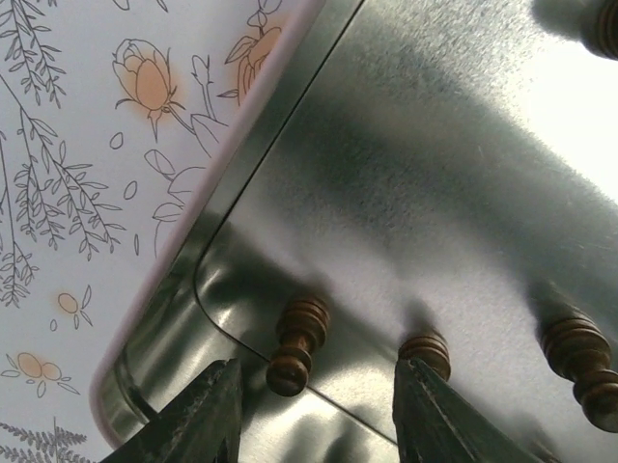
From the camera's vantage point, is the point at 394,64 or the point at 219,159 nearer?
the point at 394,64

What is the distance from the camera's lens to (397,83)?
96mm

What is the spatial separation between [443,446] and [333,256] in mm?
63

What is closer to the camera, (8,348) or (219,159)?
(219,159)

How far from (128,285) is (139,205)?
31 millimetres

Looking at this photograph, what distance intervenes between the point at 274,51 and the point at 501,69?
0.176 ft

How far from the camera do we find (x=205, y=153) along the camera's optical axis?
121mm

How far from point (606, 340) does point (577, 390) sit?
0.020 metres

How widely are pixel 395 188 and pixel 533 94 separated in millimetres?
37

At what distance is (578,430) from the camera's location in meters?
0.128

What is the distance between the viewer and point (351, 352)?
12.9cm

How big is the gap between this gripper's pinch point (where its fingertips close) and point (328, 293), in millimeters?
31

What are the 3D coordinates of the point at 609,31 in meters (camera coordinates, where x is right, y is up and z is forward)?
(0.058, 0.039, 0.080)

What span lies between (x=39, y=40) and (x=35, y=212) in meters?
0.056

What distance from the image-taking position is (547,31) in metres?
0.086

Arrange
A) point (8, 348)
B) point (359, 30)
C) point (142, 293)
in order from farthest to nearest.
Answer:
point (8, 348)
point (142, 293)
point (359, 30)

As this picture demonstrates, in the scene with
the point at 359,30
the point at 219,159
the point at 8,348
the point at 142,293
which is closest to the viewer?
the point at 359,30

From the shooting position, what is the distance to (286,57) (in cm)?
10.0

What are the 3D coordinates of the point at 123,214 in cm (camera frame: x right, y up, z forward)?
(-6.0, 0.5, 13.5)

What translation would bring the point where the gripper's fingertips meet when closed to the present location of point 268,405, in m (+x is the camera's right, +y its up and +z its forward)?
(-0.016, -0.026, 0.048)

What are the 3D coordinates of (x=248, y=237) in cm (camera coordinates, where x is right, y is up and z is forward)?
(-1.7, -0.2, 11.9)

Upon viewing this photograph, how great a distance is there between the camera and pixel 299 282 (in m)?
0.121

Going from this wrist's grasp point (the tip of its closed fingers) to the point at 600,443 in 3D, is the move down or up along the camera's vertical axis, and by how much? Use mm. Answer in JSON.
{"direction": "down", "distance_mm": 31}

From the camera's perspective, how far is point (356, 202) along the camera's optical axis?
10.9 cm

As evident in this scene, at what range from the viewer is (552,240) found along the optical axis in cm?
10.6

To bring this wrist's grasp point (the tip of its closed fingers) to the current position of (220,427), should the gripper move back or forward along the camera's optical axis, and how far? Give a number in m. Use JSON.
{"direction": "back", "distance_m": 0.017}

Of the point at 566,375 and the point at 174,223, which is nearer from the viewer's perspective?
the point at 566,375
